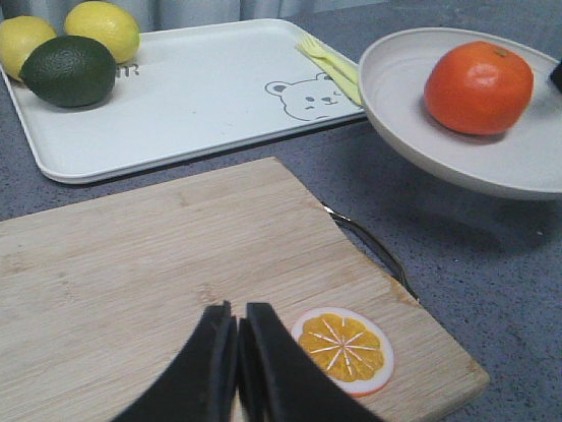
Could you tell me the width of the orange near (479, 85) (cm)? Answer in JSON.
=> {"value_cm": 7.0}
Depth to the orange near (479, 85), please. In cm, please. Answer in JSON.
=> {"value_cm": 35.4}
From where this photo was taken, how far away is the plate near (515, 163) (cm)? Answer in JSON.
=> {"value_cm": 36.5}
